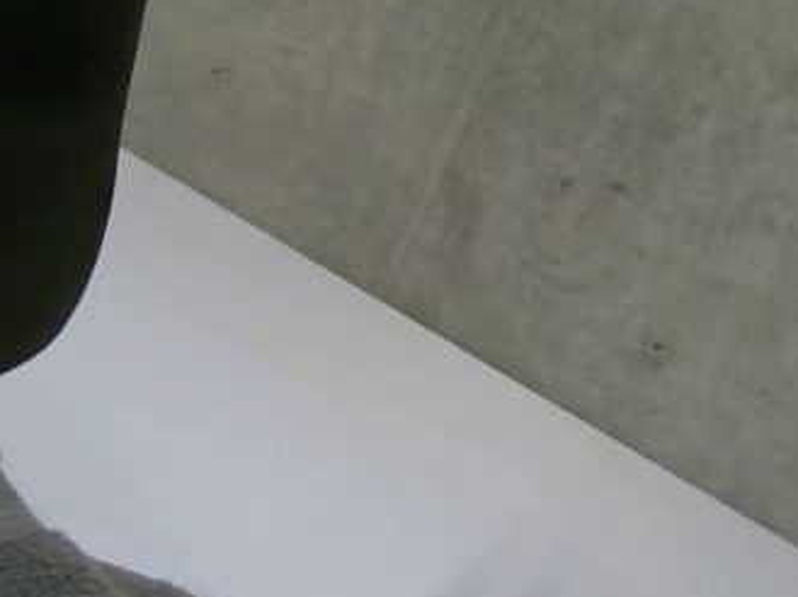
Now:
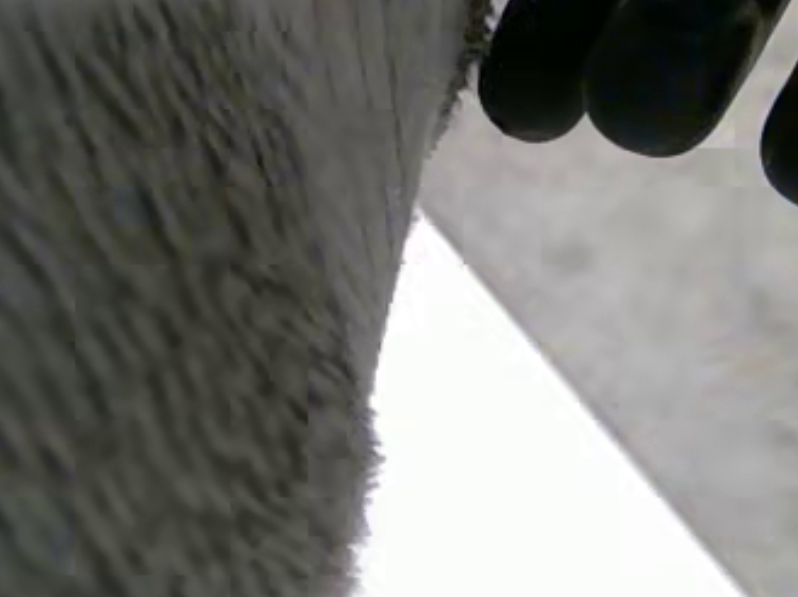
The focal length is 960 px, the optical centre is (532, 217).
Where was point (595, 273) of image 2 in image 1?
[681, 359]
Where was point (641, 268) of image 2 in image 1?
[726, 337]
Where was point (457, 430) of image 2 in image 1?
[615, 560]
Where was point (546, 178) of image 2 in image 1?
[600, 282]
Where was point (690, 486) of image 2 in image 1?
out of view
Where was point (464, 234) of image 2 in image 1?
[535, 368]
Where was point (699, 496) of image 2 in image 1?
out of view
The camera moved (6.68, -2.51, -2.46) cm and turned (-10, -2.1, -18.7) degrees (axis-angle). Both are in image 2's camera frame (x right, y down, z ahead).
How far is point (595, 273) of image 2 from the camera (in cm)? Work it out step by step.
In image 1: (681, 359)
Lens distortion: small
With the camera's turn undone = (681, 359) rotated by (10, 2.1, 18.7) degrees = (688, 239)
Shift in x = 688 - 595 = 93 px
Pixels from centre = 688 - 532 = 156 px
Depth = (focal length * move right - pixels from centre * move ahead) / shift = (960 * 6.68 - 156 * (-2.46)) / 93 = (6412.8 - (-383.76)) / 93 = 6796.56 / 93 = 73.1 cm
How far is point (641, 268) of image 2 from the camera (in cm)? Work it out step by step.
In image 1: (726, 337)
Lens distortion: small
With the camera's turn undone = (726, 337) rotated by (10, 2.1, 18.7) degrees = (738, 233)
Shift in x = 738 - 641 = 97 px
Pixels from centre = 738 - 532 = 206 px
Depth = (focal length * move right - pixels from centre * move ahead) / shift = (960 * 6.68 - 206 * (-2.46)) / 97 = (6412.8 - (-506.76)) / 97 = 6919.56 / 97 = 71.3 cm
